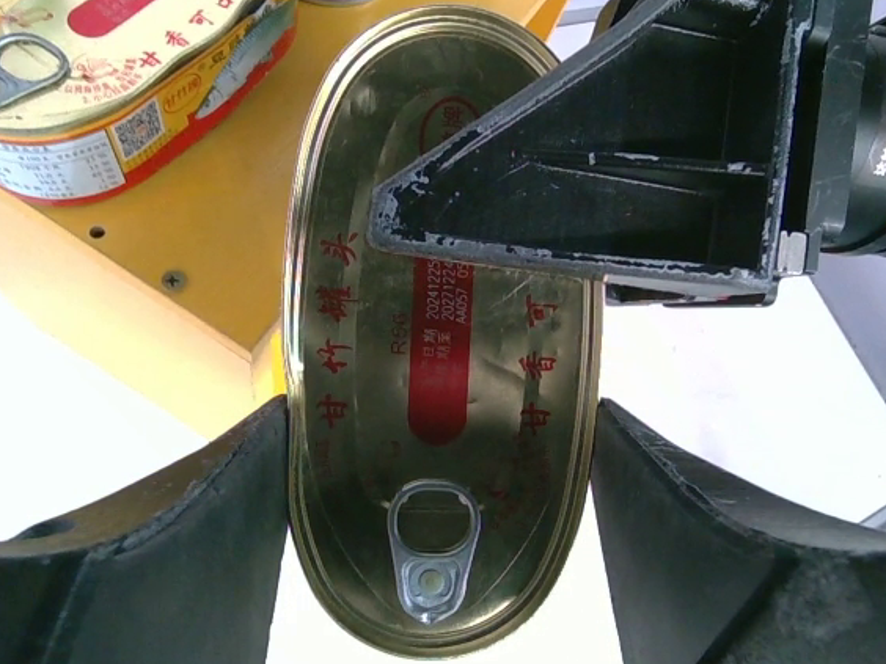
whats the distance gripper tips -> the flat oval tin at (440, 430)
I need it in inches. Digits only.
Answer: 0.5
